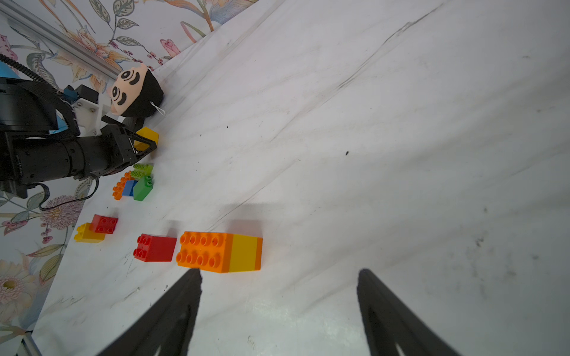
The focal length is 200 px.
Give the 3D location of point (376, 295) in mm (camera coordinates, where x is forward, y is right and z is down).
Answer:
(79, 39, 46)

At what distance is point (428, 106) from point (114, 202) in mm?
610

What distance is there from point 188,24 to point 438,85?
57.3 centimetres

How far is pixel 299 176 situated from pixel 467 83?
0.168 metres

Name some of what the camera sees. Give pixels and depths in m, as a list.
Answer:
- plush doll [135,92]: 0.442 m

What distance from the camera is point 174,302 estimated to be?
2.96 inches

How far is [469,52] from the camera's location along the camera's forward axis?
177mm

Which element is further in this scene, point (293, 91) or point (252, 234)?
point (293, 91)

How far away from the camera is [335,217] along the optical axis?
19.3cm

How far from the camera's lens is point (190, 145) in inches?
14.63

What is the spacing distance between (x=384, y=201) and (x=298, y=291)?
112 mm

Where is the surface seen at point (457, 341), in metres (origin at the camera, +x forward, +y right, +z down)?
(0.128, 0.115, 0.103)

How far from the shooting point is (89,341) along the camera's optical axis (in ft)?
1.122

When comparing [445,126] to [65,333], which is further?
[65,333]

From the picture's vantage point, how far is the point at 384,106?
0.664 feet

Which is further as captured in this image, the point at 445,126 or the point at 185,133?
the point at 185,133

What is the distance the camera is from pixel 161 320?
6.7cm

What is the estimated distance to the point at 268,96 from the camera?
0.985ft
